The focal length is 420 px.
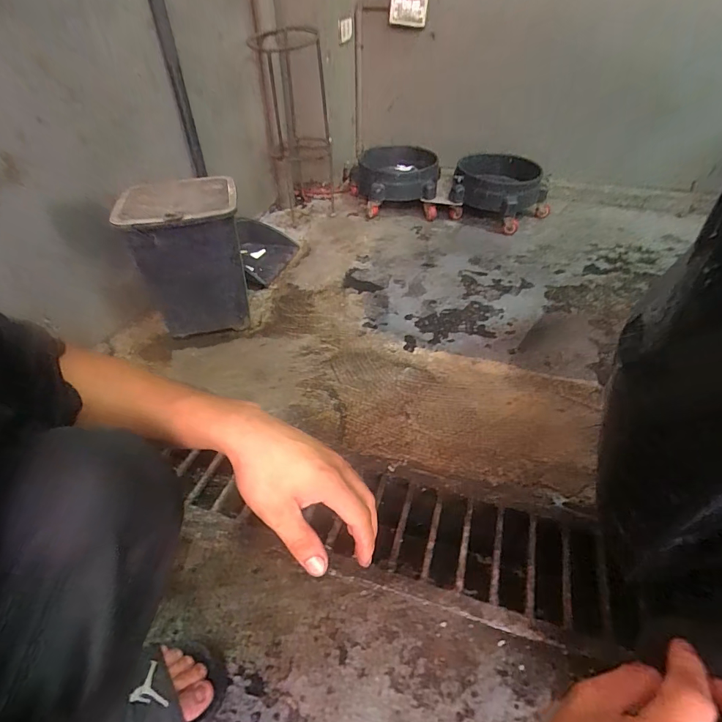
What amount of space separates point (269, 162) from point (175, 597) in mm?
1280

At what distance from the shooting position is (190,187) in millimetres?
951

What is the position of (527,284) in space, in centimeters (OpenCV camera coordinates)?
(47.5, -21.8, 118.6)

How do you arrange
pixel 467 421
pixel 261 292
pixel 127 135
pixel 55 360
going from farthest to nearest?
pixel 261 292
pixel 127 135
pixel 467 421
pixel 55 360

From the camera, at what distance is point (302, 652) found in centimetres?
54.4

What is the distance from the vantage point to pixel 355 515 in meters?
0.33

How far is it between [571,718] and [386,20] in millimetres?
2047

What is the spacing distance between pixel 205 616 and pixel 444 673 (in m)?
0.33

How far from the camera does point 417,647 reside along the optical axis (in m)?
0.55

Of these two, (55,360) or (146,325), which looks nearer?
(55,360)

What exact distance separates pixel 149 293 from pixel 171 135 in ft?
1.38

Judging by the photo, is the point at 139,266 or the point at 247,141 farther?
the point at 247,141

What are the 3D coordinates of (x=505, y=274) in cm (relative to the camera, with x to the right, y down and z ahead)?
(42.7, -25.6, 123.0)

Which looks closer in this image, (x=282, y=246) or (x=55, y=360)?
(x=55, y=360)

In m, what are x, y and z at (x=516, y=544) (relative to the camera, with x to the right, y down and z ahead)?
(0.295, 0.348, 0.789)

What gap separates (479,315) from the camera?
1085 millimetres

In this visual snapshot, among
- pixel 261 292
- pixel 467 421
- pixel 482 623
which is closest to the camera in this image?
pixel 482 623

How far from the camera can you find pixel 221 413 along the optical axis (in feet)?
1.12

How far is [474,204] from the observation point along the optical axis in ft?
4.72

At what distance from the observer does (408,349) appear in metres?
0.98

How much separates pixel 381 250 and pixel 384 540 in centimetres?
88.7

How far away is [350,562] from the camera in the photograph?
628mm

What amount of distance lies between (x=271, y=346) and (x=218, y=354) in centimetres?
12.2
